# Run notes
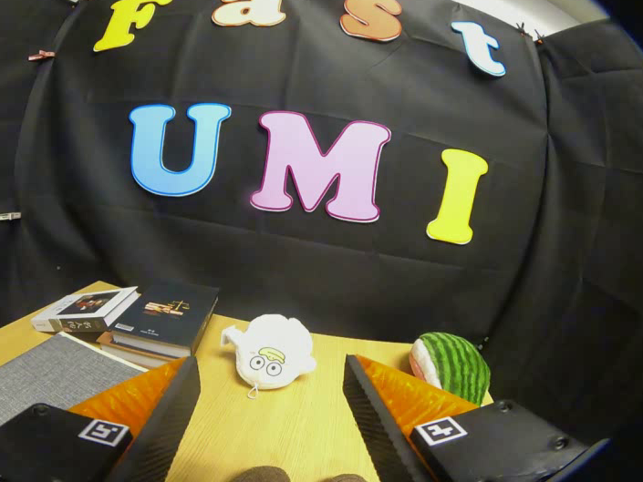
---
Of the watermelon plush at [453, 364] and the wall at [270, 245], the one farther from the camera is the wall.
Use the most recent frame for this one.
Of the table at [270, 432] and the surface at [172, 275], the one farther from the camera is the surface at [172, 275].
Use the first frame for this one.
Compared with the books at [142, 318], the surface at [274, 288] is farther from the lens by 0.38 metres.
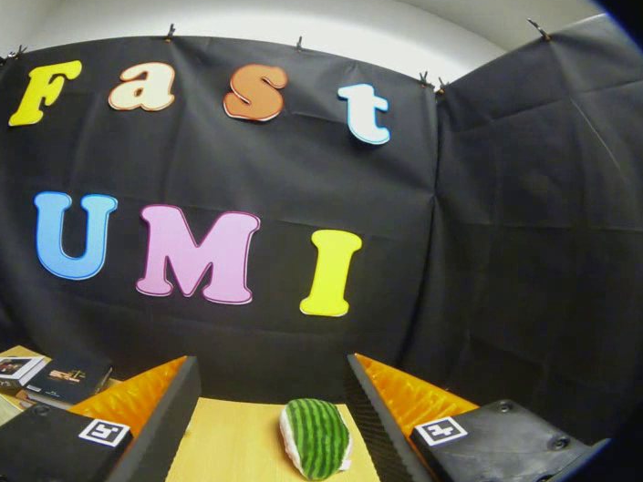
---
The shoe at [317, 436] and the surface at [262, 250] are 0.62 metres apart.
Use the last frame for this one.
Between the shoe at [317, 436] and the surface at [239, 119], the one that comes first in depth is the shoe at [317, 436].
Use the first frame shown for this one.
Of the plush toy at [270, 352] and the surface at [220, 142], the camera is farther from the surface at [220, 142].
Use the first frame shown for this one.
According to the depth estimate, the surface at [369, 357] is 0.68 metres from the camera.
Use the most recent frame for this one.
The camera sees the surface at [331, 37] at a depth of 1.06 metres.
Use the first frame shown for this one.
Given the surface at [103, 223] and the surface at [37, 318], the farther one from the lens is the surface at [103, 223].
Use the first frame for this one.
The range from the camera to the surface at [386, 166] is 0.81 metres.
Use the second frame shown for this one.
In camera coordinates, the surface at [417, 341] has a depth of 1.00 metres.
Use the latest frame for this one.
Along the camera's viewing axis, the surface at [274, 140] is 0.92 metres out.
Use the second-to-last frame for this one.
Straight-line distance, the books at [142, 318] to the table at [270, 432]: 0.34 metres.
